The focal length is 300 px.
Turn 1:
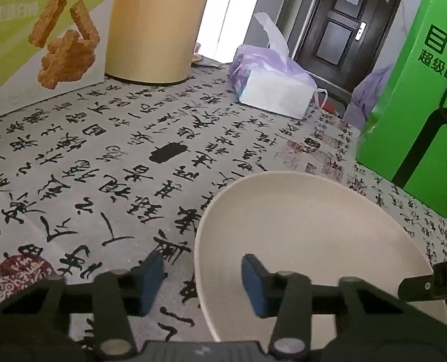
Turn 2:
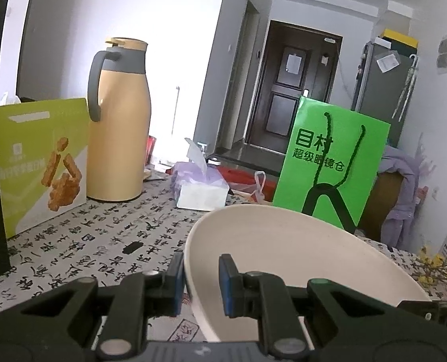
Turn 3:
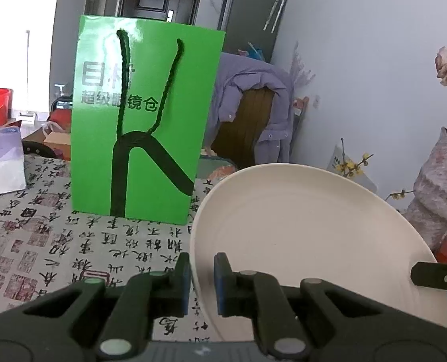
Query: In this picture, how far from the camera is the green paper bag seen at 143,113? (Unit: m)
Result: Roughly 0.352 metres.
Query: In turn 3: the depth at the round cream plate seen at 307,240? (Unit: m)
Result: Roughly 0.218 metres.
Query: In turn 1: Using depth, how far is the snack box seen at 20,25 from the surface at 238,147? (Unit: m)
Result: Roughly 0.253 metres.
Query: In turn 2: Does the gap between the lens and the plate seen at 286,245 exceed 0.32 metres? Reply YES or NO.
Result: NO.
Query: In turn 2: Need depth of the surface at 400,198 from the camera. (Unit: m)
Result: Roughly 1.066 metres.
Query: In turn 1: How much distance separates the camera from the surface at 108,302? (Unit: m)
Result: Roughly 0.073 metres.
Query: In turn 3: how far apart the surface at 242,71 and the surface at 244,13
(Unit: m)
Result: Roughly 2.015 metres.
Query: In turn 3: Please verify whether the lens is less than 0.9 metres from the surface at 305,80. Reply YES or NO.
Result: NO.
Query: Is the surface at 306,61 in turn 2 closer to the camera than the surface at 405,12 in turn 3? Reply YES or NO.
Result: NO.
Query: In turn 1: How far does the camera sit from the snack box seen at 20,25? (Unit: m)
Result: Roughly 0.199 metres.
